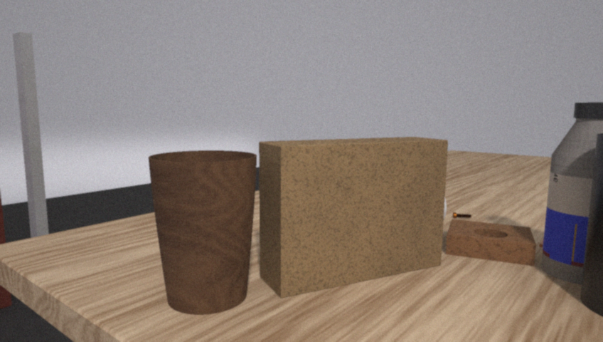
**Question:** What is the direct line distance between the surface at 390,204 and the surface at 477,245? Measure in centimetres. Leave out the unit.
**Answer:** 11.8

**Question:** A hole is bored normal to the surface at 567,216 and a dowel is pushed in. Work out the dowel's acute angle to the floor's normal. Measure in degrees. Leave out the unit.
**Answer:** 90

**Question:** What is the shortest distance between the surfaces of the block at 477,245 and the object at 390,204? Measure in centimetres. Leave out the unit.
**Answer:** 2.7

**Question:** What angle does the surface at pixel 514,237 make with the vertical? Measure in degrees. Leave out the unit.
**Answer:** 90

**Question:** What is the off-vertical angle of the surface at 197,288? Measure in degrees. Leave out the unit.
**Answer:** 6

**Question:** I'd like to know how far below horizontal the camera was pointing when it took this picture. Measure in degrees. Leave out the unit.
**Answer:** 9

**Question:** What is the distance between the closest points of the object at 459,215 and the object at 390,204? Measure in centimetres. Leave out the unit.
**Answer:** 15.8

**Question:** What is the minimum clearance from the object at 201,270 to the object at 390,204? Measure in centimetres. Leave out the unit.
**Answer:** 1.0

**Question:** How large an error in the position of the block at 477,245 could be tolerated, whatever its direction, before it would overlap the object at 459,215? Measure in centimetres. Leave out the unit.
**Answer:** 8.7

